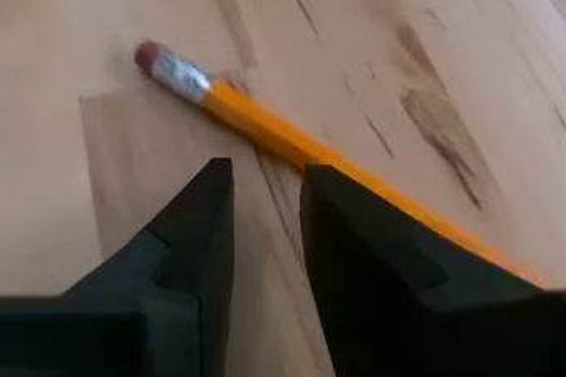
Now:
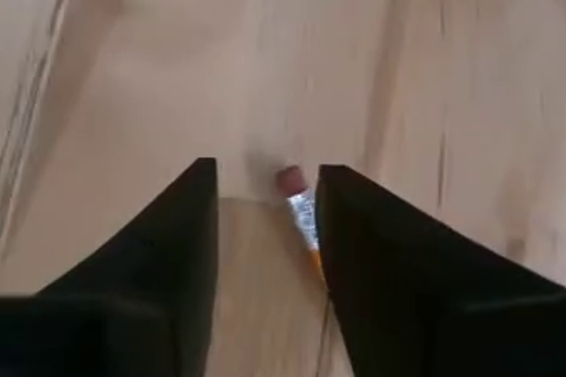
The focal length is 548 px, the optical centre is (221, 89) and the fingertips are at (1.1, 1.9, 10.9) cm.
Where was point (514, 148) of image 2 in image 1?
out of view
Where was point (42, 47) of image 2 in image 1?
out of view
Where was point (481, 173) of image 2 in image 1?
out of view
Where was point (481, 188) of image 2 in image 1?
[342, 0]
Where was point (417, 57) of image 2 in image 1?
out of view
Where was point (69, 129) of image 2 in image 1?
out of view
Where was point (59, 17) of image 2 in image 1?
out of view
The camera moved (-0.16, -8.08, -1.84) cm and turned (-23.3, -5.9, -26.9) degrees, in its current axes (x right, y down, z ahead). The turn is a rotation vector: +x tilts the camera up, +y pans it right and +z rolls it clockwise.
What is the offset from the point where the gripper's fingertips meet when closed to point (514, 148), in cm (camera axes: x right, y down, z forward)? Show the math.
Match in image 1: out of view, so can't triangulate
Depth ≈ 14.2 cm
Right of the camera = (x - centre x) · depth / focal length = (514 - 221) · 14.2 / 548 = 7.6 cm
Down from the camera = (y - centre y) · depth / focal length = (148 - 89) · 14.2 / 548 = 1.5 cm
Offset = (right, down, depth) - fingertips = (7.6, 1.5, 14.2) - (1.1, 1.9, 10.9) = (6.5, -0.4, 3.3) cm
If I closed now, would that point be between the fingertips? no
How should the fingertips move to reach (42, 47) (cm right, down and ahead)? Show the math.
Match in image 1: out of view, so can't triangulate
Depth ≈ 13.0 cm
Right of the camera = (x - centre x) · depth / focal length = (42 - 221) · 13.0 / 548 = -4.2 cm
Down from the camera = (y - centre y) · depth / focal length = (47 - 89) · 13.0 / 548 = -1.0 cm
Offset = (right, down, depth) - fingertips = (-4.2, -1.0, 13.0) - (1.1, 1.9, 10.9) = (-5.3, -2.9, 2.1) cm
If I closed now, would that point be between the fingertips? no
